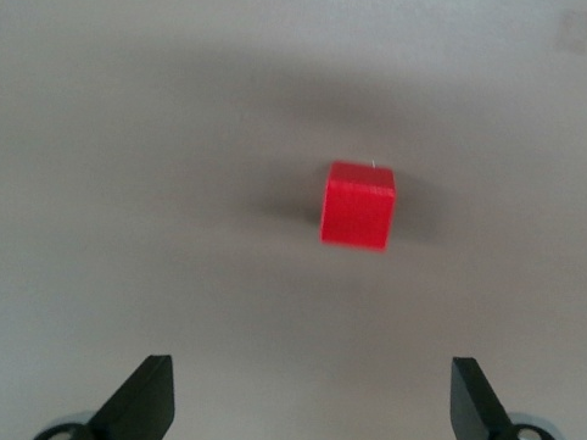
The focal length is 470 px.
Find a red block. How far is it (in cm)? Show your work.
Pixel: (359, 195)
Edges: (352, 245), (365, 164)
Apparent size = sqrt((365 - 352)**2 + (245 - 164)**2) = 82 px
True size ~ 6.3 cm
Distance = focal length * true size / apparent size = 470 * 6.3 / 82 = 36.1 cm
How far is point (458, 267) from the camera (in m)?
0.403
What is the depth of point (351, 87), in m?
0.351
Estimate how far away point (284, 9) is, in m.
0.333
